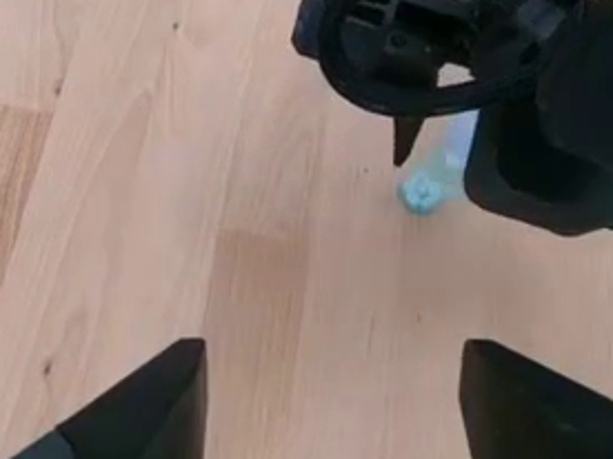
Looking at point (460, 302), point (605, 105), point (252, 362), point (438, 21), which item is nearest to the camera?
point (605, 105)

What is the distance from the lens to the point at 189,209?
36.1 centimetres

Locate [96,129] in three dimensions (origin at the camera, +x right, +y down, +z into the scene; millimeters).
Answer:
(-108, -51, 366)

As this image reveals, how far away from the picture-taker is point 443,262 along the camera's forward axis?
15.03 inches

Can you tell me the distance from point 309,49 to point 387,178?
144 mm

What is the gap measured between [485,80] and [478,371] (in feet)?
0.528

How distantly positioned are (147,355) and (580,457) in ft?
0.903

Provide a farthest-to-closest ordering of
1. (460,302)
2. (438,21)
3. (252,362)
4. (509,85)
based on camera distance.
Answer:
(460,302)
(252,362)
(438,21)
(509,85)

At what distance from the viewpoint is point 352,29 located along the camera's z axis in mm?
258

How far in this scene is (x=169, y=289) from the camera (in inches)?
13.49

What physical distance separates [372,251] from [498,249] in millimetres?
72

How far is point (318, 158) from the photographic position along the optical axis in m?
0.389

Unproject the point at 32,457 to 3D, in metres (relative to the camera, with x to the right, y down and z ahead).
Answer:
(-0.027, 0.022, 0.067)

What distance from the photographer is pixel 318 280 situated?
36.2cm

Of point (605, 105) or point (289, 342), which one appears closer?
point (605, 105)

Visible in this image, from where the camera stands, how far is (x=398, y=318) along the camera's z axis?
1.192 ft

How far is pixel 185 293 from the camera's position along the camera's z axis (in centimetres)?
34.3

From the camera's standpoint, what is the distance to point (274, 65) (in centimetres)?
40.6

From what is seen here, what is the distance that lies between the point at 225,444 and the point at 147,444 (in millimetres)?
259

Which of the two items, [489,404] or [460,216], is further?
[460,216]

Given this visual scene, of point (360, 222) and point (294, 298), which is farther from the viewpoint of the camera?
point (360, 222)

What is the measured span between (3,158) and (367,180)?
0.615 ft

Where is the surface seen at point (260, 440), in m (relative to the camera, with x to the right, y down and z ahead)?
(-0.021, 0.097, 0.324)
